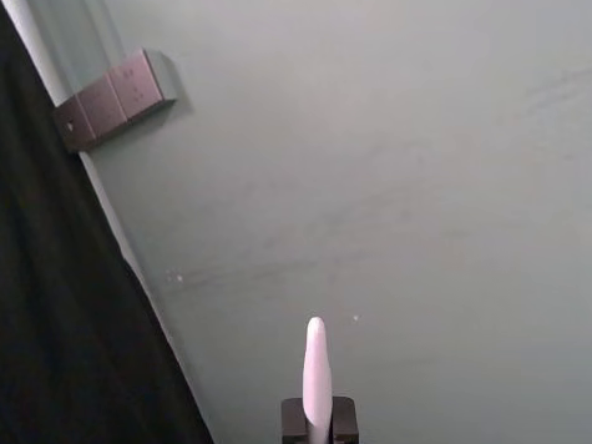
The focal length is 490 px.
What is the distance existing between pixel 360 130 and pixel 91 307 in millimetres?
606

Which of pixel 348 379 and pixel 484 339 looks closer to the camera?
pixel 484 339

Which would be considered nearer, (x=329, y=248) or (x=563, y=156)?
(x=563, y=156)

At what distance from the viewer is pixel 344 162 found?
2.418 feet

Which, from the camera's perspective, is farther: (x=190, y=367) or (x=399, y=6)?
(x=190, y=367)

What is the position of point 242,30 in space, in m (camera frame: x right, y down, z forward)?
(-0.082, -0.291, 0.746)

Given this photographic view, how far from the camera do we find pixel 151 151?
0.888 meters

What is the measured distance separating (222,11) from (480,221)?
0.492 metres

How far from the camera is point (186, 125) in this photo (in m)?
0.839

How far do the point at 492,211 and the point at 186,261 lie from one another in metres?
0.546

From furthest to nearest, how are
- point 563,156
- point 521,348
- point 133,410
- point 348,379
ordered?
1. point 133,410
2. point 348,379
3. point 521,348
4. point 563,156

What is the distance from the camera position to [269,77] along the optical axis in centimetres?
75.0

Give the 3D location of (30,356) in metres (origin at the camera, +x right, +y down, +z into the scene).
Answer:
(-0.482, 0.243, 0.870)

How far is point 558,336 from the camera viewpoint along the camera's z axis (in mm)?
675

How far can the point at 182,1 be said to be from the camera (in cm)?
77.3

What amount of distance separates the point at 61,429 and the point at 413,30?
0.897m

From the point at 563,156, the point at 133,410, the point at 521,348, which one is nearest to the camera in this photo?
the point at 563,156

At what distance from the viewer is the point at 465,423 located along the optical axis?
0.770 metres

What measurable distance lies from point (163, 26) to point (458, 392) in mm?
750

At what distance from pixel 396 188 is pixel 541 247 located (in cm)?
20.6

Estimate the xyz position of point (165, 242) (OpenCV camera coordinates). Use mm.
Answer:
(-251, 40, 935)

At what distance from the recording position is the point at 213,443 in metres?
1.009

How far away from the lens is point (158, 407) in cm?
95.8
